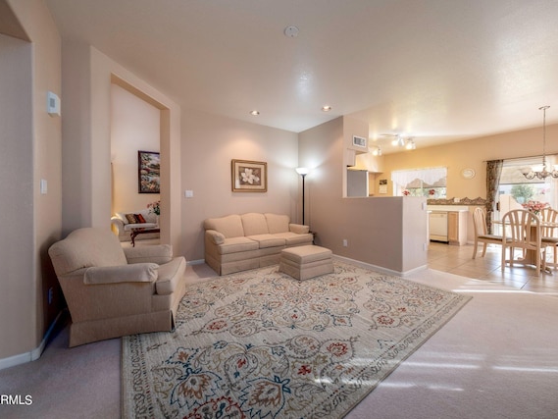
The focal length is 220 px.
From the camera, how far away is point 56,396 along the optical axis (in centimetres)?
132

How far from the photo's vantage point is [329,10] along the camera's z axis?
188cm

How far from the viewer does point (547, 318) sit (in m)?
2.28

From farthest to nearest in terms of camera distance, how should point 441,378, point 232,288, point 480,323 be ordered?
point 232,288 > point 480,323 > point 441,378

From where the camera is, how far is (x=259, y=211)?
15.9 feet

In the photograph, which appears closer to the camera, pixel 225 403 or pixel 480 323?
pixel 225 403

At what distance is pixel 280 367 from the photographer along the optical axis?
5.15 feet

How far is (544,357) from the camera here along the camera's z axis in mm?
1725

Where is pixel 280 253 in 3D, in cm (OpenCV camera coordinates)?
(3, 73, 369)

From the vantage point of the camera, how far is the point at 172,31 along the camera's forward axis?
211cm

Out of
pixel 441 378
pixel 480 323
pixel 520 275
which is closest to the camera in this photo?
pixel 441 378

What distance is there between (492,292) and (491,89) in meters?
2.82

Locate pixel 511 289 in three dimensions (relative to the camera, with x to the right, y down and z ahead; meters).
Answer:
(3.05, 1.06, 3.00)

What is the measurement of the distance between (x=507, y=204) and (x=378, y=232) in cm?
441

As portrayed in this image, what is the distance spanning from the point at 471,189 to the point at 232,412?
729cm

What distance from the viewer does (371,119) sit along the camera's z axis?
4488 millimetres

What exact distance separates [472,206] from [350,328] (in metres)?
6.00

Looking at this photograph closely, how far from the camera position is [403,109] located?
3959mm

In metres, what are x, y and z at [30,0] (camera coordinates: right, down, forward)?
(-1.81, -1.52, 1.60)

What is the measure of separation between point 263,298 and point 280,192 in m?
2.86

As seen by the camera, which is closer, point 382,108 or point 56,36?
point 56,36

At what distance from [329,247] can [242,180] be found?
2.27 m
